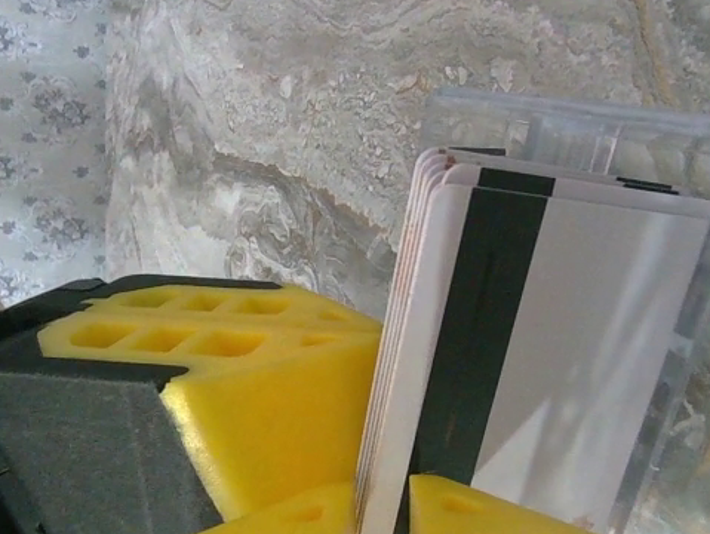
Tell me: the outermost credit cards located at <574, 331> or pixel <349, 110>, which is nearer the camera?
outermost credit cards located at <574, 331>
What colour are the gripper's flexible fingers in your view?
Bright yellow
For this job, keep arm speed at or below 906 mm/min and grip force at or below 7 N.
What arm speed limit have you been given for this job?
906 mm/min
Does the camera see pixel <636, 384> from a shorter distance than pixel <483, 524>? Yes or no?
No
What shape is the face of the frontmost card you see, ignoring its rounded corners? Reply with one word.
Rectangular
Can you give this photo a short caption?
Striped cards at a robot gripper
